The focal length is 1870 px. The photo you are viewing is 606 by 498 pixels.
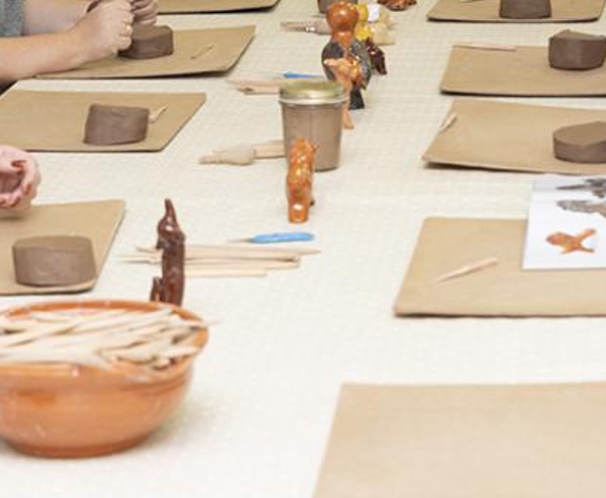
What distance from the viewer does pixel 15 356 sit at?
149 cm

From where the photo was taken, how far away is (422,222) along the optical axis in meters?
2.12

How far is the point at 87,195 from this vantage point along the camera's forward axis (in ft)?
7.46

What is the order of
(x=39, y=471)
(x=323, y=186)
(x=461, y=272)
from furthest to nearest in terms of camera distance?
(x=323, y=186) > (x=461, y=272) > (x=39, y=471)

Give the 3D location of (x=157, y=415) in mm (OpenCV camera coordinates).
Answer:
(-115, 132, 1493)

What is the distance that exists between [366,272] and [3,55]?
1224 millimetres

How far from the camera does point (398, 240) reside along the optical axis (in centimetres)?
206

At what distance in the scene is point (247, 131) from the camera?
256cm

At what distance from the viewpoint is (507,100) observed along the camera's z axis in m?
2.68

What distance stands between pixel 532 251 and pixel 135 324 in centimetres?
57

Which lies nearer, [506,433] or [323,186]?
[506,433]

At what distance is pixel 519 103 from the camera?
265 centimetres

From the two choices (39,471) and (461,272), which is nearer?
(39,471)

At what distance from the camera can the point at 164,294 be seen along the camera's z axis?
1.80m

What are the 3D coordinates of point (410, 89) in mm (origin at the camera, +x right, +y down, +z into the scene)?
(161, -239, 2786)

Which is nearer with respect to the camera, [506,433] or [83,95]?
[506,433]

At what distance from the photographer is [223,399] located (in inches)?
63.8

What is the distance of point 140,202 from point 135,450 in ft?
2.46

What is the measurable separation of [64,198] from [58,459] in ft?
2.64

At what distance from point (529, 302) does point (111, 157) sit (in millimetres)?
808

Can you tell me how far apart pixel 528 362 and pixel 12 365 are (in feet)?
1.59

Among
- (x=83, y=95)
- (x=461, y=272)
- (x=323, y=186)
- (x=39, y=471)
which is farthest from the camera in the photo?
(x=83, y=95)

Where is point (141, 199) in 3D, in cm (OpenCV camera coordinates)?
(-19, -6, 224)
